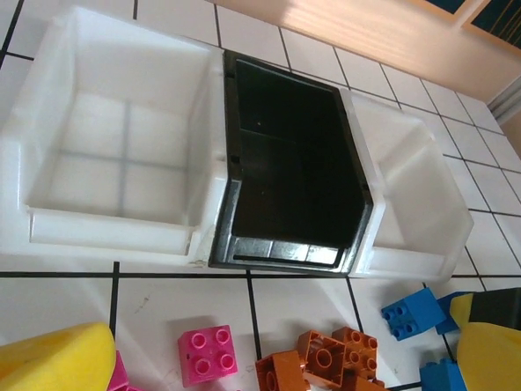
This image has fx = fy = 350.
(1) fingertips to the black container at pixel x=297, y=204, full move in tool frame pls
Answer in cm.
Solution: right 1.5, down 7.4 and forward 24.5
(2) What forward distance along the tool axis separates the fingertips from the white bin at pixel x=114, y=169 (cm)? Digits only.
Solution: 19.7
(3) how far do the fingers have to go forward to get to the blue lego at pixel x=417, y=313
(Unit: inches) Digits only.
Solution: 6.4
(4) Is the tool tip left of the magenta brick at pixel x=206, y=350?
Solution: no
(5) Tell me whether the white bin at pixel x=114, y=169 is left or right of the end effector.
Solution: left
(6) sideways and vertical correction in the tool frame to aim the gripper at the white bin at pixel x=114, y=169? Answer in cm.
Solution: left 13.6 and down 2.1
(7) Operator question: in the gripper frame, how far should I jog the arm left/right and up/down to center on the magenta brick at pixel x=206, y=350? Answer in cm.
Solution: left 4.9 and down 10.5
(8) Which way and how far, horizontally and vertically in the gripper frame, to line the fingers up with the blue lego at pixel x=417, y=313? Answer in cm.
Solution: right 11.7 and down 13.9
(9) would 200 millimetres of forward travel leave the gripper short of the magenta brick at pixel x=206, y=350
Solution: no
